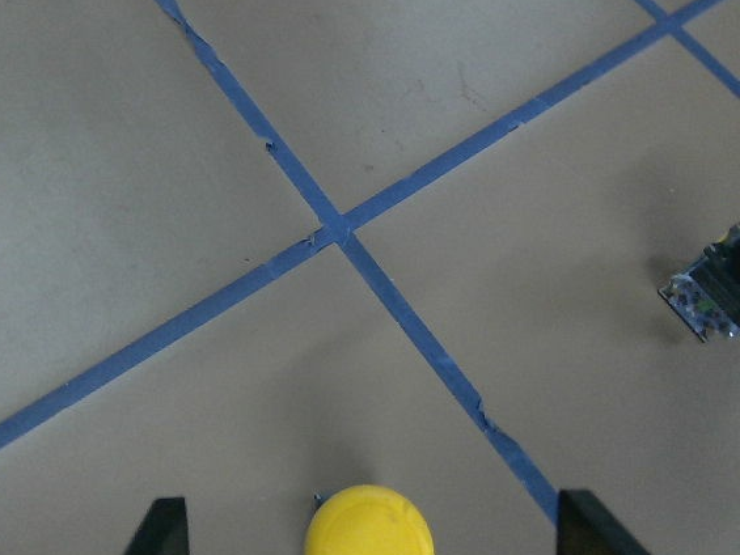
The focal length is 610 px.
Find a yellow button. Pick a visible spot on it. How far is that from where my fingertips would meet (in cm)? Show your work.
Where the fingertips would meet: pixel (369, 512), depth ≈ 16.0 cm
Yellow button: pixel (387, 524), depth ≈ 22.2 cm
Ahead = object depth - fingertip depth = 22.2 - 16.0 = 6.2 cm
Right of the fingertips ≈ 1.1 cm
Down from the fingertips ≈ 2.8 cm
Straight-line distance = sqrt(ahead^2 + right^2 + down^2) = sqrt(6.2^2 + 1.1^2 + 2.8^2) = 6.9 cm
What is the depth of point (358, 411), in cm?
27.1
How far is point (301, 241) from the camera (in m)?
0.297
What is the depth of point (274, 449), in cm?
26.3
